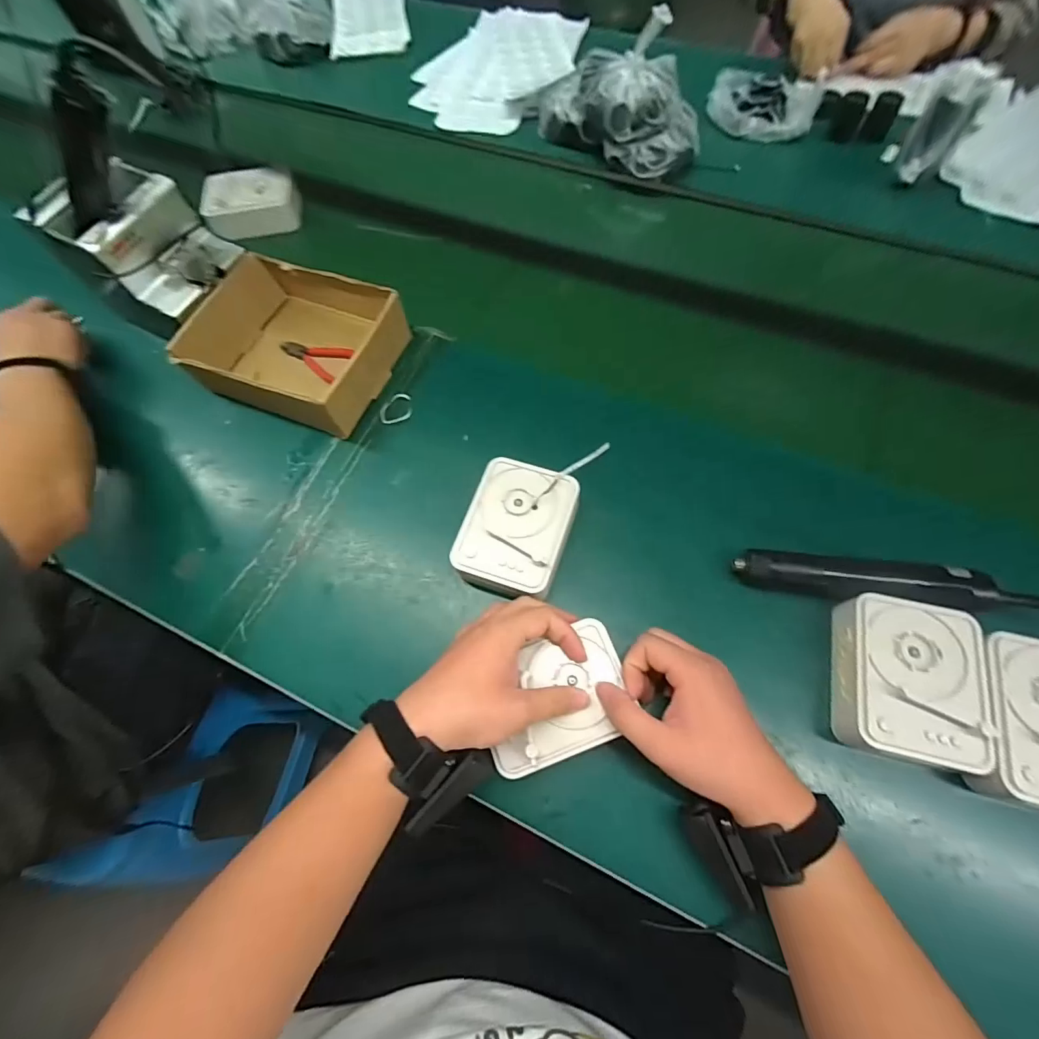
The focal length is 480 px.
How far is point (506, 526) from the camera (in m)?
0.457
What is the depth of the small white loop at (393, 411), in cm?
57.6
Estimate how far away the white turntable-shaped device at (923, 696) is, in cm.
40.0
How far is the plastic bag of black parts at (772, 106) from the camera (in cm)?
76.7
